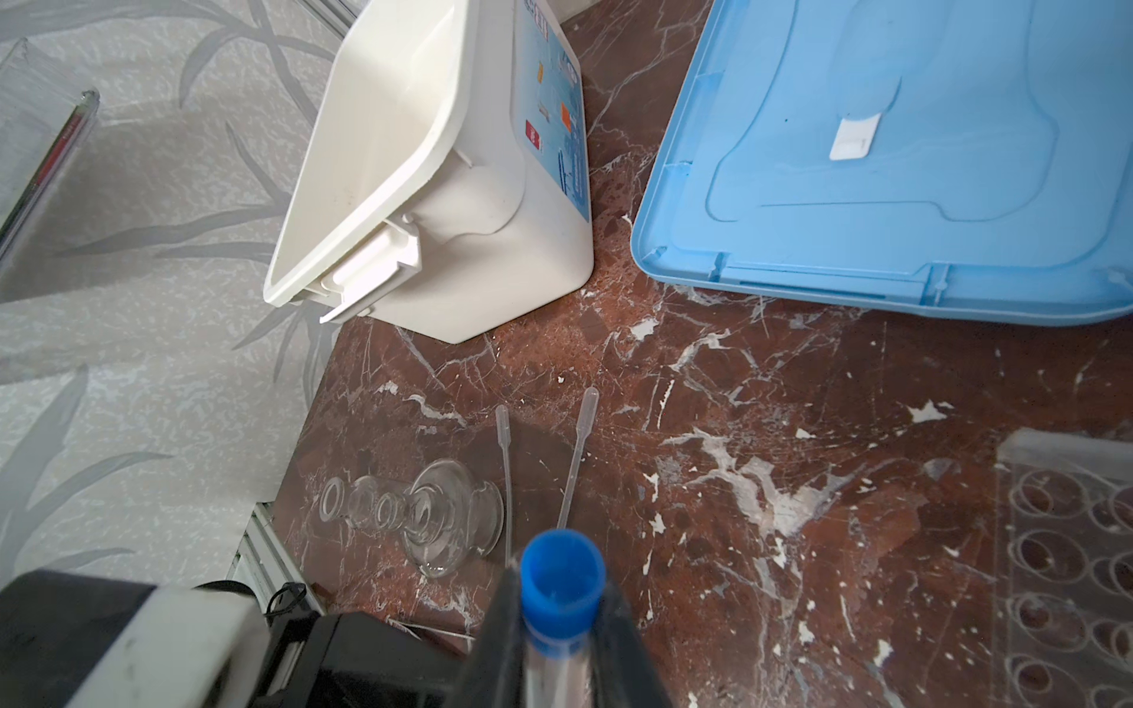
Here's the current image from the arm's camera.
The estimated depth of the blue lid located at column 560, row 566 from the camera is eight centimetres.
